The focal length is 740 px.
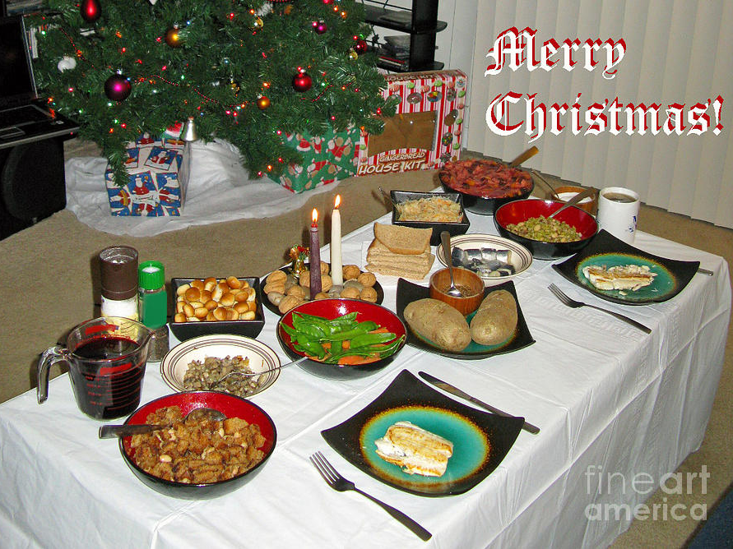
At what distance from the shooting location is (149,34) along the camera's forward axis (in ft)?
8.30

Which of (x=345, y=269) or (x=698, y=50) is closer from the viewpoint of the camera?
(x=345, y=269)

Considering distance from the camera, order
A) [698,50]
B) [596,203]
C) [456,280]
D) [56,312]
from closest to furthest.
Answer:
1. [456,280]
2. [596,203]
3. [56,312]
4. [698,50]

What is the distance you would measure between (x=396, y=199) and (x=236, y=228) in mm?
1523

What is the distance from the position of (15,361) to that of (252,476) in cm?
164

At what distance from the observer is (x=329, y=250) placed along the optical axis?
1.79m

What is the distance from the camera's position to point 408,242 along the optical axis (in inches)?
67.0

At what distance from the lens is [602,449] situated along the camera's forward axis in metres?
1.45

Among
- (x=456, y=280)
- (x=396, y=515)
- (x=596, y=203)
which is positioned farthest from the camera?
(x=596, y=203)

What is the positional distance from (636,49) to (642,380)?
2429mm

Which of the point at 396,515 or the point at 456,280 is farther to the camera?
the point at 456,280

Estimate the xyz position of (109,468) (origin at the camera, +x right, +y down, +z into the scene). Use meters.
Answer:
(-0.38, 0.28, 1.08)

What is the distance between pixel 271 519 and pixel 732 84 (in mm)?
3063

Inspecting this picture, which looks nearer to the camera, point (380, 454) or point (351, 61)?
point (380, 454)

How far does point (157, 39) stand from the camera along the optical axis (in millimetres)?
2548

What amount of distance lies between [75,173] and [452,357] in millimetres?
2811

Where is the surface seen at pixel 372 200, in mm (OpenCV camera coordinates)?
(28, -361, 3582)

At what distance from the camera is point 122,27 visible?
251 centimetres

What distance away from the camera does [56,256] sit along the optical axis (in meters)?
3.01

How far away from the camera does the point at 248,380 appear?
1.26 meters

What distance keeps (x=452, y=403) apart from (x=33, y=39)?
3.18m

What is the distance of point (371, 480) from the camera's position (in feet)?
3.60

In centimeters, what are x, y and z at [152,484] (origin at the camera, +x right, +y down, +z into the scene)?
(-29, 28, 100)
